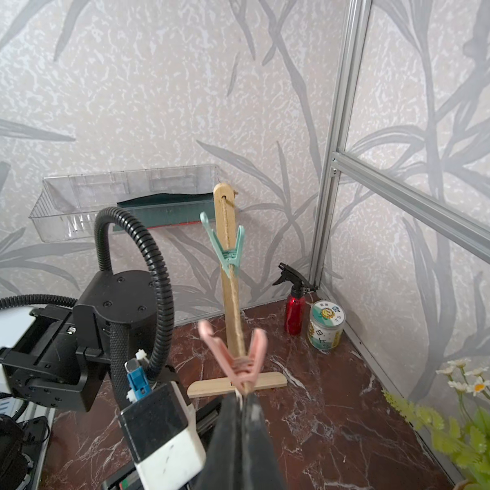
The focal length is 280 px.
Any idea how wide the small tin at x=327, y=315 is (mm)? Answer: 75 mm.
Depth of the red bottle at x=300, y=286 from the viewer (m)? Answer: 0.666 m.
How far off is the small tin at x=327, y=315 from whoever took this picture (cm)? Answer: 67.5 cm.
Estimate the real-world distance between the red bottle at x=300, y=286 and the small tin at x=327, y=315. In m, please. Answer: 0.096 m.
